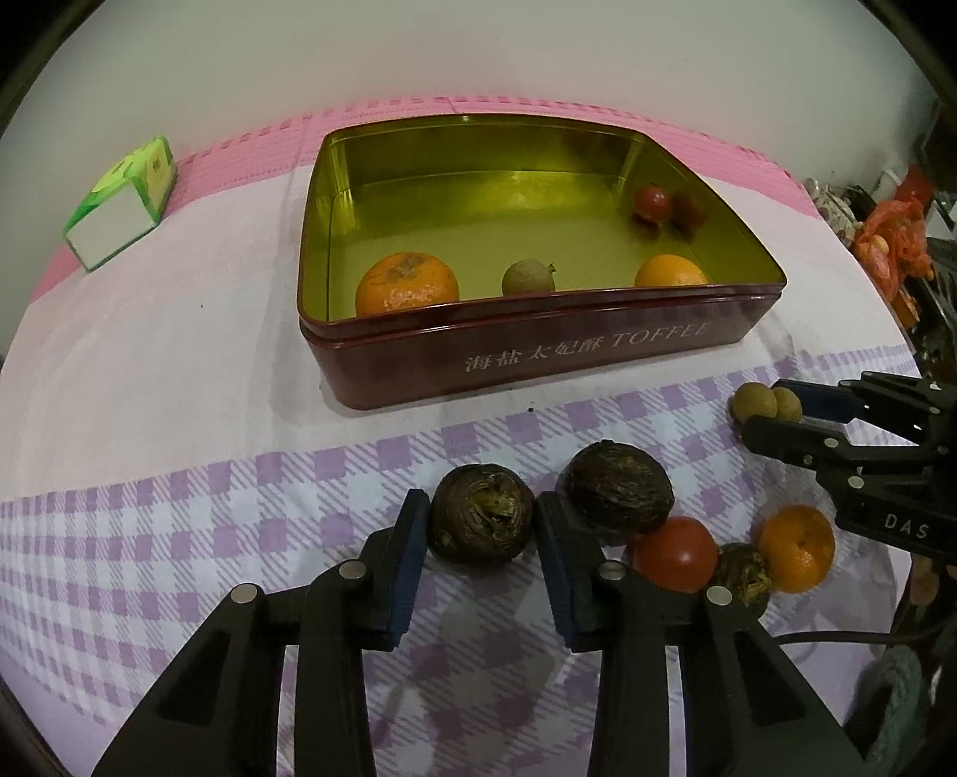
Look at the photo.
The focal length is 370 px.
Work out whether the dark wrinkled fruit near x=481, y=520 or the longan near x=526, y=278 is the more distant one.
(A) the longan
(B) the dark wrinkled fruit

(A) the longan

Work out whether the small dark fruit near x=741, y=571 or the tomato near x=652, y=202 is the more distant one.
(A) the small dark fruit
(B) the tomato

(B) the tomato

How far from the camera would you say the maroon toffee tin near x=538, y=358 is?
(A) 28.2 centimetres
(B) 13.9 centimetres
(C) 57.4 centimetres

(B) 13.9 centimetres

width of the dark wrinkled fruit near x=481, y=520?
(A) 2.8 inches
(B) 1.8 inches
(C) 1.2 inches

(C) 1.2 inches

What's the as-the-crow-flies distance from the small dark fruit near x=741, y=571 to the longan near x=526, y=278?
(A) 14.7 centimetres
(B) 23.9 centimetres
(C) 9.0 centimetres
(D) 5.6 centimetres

(A) 14.7 centimetres

